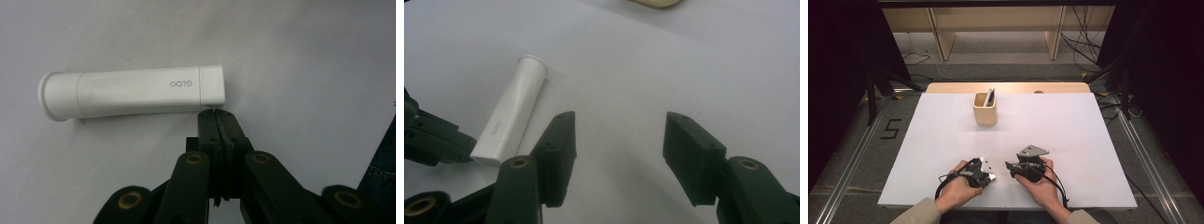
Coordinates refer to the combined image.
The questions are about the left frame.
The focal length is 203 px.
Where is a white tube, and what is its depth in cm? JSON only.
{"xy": [135, 93], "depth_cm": 9.8}
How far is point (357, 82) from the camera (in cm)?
11.1
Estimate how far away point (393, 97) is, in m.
0.108
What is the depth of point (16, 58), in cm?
12.9
